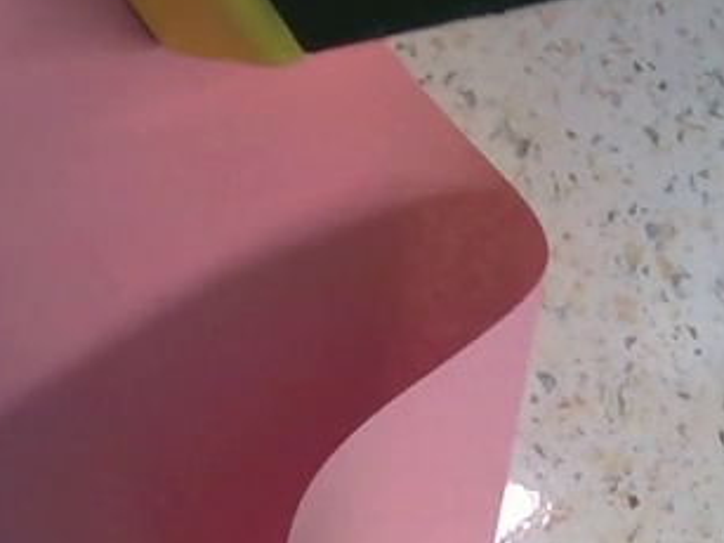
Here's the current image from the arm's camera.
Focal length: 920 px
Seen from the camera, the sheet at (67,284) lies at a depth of 11.3 cm.
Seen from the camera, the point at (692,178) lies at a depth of 16.4 cm.
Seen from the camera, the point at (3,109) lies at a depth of 11.1 cm.
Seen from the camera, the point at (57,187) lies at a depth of 11.3 cm.
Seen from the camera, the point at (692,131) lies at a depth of 16.5 cm.
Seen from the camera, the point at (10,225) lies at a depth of 11.0 cm.
